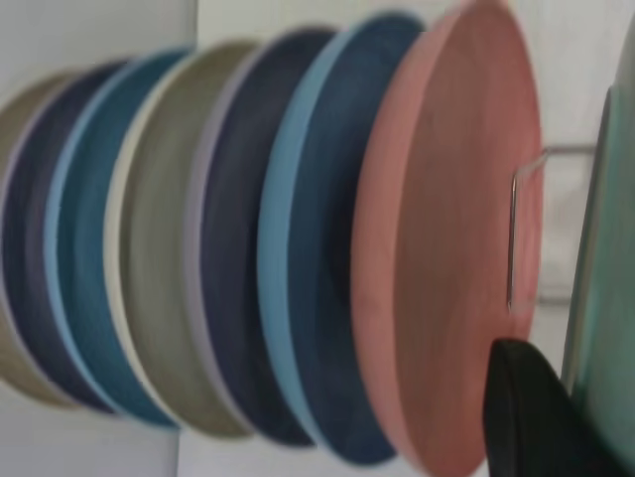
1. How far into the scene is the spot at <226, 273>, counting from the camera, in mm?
237 mm
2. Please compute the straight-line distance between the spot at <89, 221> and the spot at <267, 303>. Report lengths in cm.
11.3 cm
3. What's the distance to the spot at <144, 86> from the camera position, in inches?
11.2 in
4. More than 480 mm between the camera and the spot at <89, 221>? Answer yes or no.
No
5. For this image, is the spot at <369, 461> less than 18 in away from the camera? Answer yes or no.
Yes
